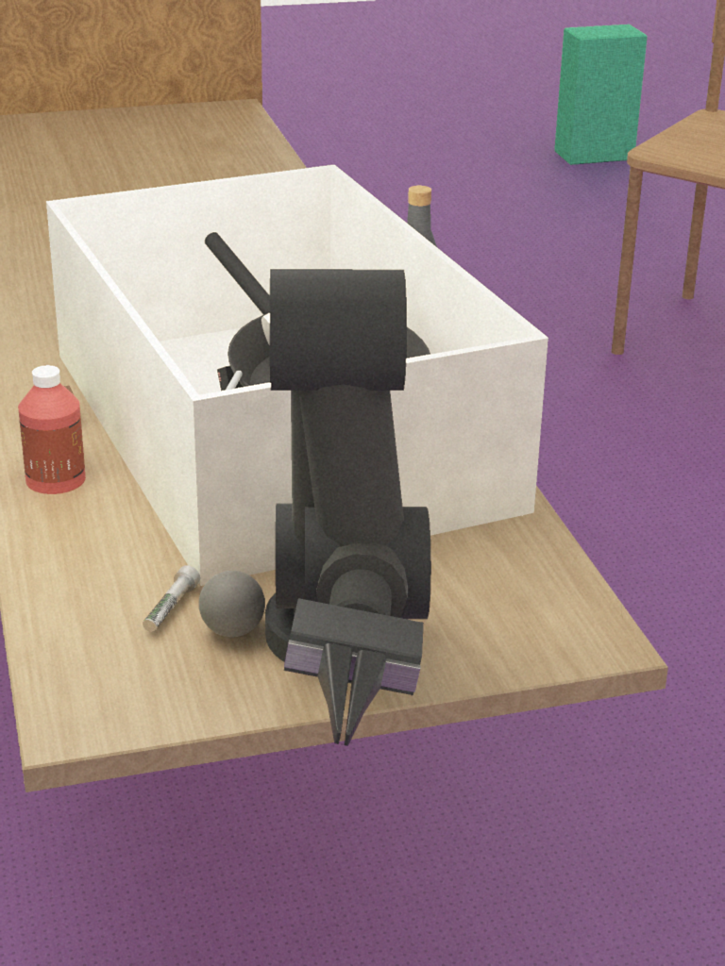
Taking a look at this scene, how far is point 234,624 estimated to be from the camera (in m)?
1.59

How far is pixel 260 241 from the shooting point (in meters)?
2.21

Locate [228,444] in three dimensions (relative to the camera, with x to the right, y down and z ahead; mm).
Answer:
(-135, -39, 1638)

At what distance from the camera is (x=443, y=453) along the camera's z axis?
5.753ft

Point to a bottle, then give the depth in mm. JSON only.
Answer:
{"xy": [51, 435], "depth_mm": 1828}

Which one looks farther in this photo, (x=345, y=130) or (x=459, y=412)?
(x=345, y=130)

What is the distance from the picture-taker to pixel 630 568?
2851 mm

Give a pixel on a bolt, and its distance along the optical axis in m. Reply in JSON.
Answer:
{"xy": [172, 596], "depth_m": 1.656}

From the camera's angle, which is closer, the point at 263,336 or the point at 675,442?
the point at 263,336

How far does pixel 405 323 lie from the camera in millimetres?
1308

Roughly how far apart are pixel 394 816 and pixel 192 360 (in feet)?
2.30

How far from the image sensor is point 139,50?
10.173 feet

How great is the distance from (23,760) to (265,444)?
0.41 m

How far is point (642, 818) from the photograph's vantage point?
90.14 inches

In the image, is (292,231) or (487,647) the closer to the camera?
(487,647)

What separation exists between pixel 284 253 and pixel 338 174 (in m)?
0.14

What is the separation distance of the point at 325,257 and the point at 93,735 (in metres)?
0.97

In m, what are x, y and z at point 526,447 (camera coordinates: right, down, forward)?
(0.182, -0.039, 1.797)

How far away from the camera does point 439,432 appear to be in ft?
5.70
